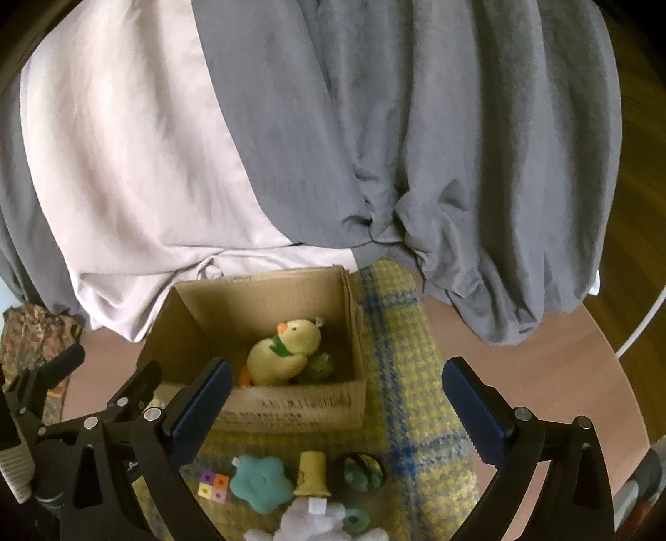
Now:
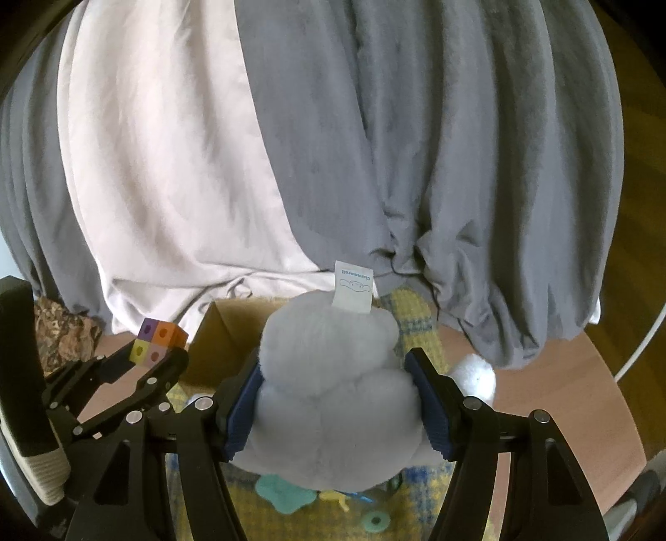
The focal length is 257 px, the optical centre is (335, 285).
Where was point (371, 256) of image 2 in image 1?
[345, 224]
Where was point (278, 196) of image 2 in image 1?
[241, 168]
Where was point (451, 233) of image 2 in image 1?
[432, 195]
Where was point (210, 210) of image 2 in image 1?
[168, 190]
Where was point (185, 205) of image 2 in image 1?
[144, 188]
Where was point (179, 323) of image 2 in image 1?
[151, 312]
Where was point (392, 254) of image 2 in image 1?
[369, 221]
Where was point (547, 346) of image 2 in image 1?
[544, 320]
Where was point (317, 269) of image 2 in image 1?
[290, 242]
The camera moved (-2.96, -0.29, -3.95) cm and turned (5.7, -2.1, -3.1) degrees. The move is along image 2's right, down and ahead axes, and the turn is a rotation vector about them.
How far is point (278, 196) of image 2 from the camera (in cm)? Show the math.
Same point in image 1: (241, 168)
Lens distortion: too large to triangulate
Depth by eye ≈ 45.2 cm
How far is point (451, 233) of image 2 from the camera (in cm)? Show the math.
Same point in image 1: (432, 195)
Lens distortion: too large to triangulate
Depth by eye ≈ 35.7 cm
